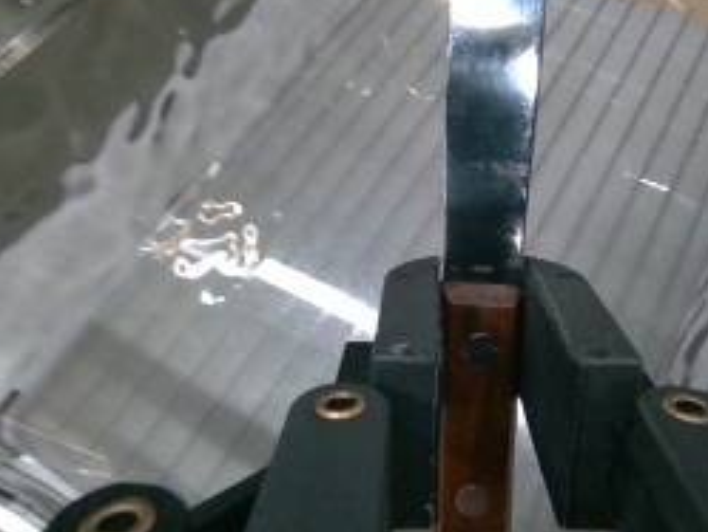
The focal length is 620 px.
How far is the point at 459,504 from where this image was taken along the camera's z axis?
3.55 inches

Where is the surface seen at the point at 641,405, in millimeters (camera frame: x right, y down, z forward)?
(32, 16, 66)

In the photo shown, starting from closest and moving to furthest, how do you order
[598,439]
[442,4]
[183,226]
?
[598,439] → [183,226] → [442,4]

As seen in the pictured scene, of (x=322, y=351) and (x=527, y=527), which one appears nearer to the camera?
(x=527, y=527)

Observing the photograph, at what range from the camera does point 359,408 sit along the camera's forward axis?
0.227 feet

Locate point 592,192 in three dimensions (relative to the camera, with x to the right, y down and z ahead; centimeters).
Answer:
(7.5, -2.3, 18.8)

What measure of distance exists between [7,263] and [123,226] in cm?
3.4

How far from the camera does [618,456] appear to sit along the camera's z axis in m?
0.071

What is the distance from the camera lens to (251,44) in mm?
188

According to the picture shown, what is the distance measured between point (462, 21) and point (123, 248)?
0.430ft

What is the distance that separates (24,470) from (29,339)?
0.108 ft

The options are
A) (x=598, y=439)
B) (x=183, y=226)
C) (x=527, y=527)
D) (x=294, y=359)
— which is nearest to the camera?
(x=598, y=439)

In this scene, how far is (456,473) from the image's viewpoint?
9.0cm

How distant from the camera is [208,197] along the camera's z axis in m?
0.196

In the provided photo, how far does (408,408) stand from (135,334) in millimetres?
125

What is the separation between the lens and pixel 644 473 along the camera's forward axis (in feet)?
0.205

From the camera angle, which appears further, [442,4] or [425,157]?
[442,4]

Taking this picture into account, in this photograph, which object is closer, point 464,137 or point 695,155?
point 464,137

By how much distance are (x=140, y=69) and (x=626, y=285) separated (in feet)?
0.468

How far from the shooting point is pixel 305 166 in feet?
0.653

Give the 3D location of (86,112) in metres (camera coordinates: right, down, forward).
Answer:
(-0.061, -0.035, 0.147)

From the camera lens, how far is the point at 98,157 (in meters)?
0.157
